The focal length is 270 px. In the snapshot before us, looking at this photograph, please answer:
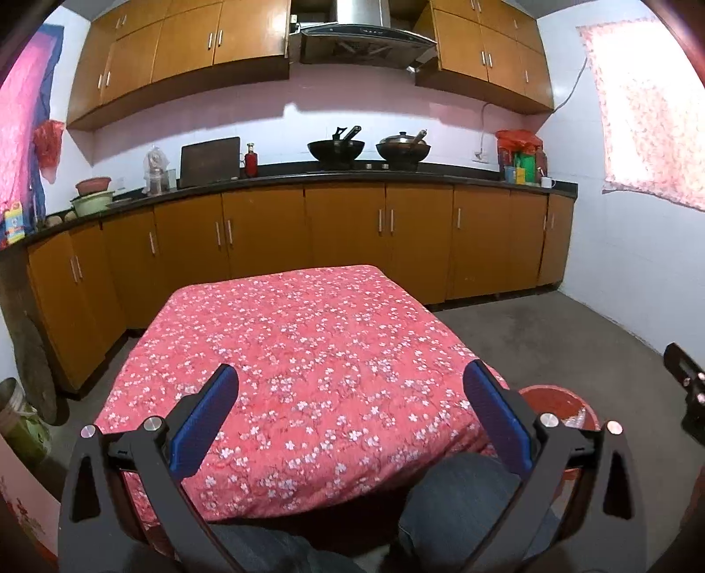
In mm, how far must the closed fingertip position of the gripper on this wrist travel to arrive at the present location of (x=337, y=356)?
257

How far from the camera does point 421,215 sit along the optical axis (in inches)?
51.48

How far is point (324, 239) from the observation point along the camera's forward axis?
125.9cm

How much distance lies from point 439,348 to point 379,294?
0.219m

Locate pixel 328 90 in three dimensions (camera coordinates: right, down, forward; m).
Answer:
(-0.153, -1.305, 1.463)

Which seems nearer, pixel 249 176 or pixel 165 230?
pixel 165 230

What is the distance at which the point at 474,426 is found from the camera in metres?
0.262

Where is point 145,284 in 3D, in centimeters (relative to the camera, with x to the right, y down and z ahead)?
(-109.2, -1.0, 113.8)

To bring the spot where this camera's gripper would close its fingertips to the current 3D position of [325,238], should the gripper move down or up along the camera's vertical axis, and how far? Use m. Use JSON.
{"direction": "up", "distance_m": 0.260}

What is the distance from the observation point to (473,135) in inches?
68.54

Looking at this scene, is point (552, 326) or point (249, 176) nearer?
point (552, 326)

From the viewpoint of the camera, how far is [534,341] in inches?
46.69

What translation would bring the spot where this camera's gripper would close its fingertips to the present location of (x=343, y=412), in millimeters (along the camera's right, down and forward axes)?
(-9, 105, 148)

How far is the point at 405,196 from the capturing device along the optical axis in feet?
4.125

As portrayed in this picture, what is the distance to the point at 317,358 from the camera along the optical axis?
1.227 feet

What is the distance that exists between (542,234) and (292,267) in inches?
63.75

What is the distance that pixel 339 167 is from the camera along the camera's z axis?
1.404m

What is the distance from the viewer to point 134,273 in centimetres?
110.2

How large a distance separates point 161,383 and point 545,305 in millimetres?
2045

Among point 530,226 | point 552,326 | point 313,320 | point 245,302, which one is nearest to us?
point 313,320

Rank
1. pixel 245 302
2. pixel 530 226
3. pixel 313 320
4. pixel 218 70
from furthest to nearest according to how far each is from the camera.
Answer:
pixel 530 226, pixel 218 70, pixel 245 302, pixel 313 320

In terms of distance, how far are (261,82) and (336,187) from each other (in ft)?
3.465

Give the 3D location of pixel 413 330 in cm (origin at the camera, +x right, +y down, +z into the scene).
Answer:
(10.2, 7.3, 43.9)

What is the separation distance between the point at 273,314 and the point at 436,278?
114.7 cm

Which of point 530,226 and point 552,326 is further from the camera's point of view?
point 530,226

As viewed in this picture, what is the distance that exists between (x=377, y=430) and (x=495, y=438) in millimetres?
202

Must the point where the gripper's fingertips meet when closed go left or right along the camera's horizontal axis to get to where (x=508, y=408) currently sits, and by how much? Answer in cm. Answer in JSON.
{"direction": "right", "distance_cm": 5.3}
